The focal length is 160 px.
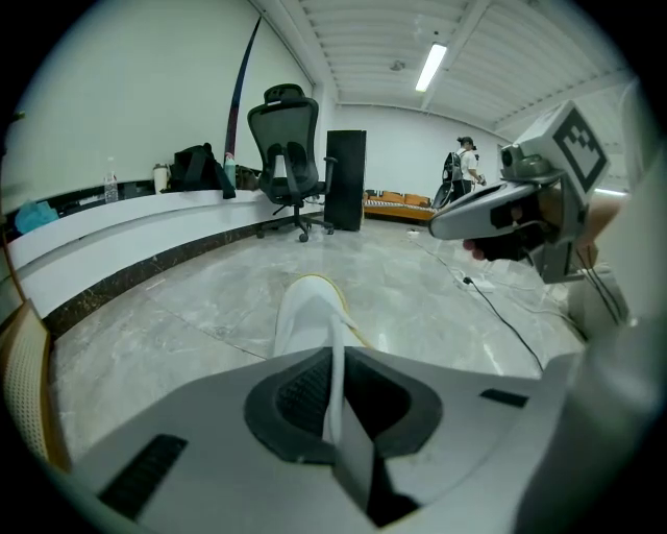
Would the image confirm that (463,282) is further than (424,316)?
Yes

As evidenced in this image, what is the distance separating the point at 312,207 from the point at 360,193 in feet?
4.420

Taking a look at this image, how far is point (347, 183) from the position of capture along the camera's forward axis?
4.915 feet

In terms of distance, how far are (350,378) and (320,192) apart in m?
1.331

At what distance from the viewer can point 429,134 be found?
2.653m

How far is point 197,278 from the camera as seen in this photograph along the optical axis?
1.809 feet

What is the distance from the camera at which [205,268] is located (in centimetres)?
65.1

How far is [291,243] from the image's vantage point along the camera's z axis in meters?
1.120

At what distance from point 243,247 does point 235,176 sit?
1.909ft

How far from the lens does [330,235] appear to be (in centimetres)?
145.7

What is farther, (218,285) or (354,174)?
(354,174)

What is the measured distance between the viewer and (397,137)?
2.846 meters

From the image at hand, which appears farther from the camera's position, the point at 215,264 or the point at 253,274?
the point at 215,264

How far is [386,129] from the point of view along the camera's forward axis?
2826 millimetres

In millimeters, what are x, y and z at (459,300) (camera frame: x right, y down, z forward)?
(486, 135, 523)

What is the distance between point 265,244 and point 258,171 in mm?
994

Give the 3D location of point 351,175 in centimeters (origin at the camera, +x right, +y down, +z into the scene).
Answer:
(15.4, -93.2, 146.1)

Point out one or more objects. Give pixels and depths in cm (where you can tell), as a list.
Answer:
- strip light [429, 67]
- bottle [112, 179]
- black bag [198, 166]
- person [464, 166]
- tall black cabinet [345, 179]: 148.6 cm
- black office chair [291, 158]: 97.9 cm
